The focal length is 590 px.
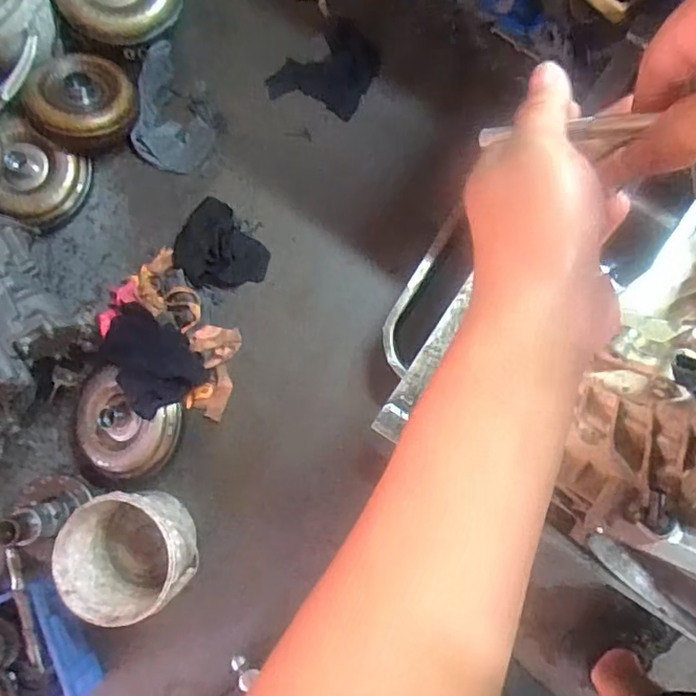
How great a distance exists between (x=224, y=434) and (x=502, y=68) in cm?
98.9

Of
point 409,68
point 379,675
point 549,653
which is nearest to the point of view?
point 379,675

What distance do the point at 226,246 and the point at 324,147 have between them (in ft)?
0.986

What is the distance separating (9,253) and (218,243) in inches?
15.44

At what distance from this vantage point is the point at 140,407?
1.185m

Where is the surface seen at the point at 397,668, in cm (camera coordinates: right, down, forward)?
(1.8, 11.5, 21.2)

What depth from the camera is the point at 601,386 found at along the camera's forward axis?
0.526 metres

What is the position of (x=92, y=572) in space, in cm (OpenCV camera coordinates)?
(-51.5, 45.4, 119.7)

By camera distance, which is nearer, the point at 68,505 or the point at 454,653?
the point at 454,653

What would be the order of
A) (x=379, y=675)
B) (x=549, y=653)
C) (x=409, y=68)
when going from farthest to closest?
(x=409, y=68), (x=549, y=653), (x=379, y=675)

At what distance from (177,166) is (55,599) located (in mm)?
917

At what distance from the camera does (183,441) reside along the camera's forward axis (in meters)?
1.216

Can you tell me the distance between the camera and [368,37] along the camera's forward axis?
1253mm

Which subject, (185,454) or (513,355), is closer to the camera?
(513,355)

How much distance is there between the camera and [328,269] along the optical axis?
1.246 metres

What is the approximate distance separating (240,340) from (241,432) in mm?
197

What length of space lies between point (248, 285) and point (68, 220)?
1.359 feet

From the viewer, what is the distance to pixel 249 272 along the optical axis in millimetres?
1252

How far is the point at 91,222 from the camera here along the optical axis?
1283 mm

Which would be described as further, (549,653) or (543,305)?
(549,653)

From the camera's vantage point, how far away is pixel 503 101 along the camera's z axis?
4.250 ft

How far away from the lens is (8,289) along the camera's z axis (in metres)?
1.021

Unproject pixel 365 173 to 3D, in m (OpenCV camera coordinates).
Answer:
(0.038, -0.386, 1.311)
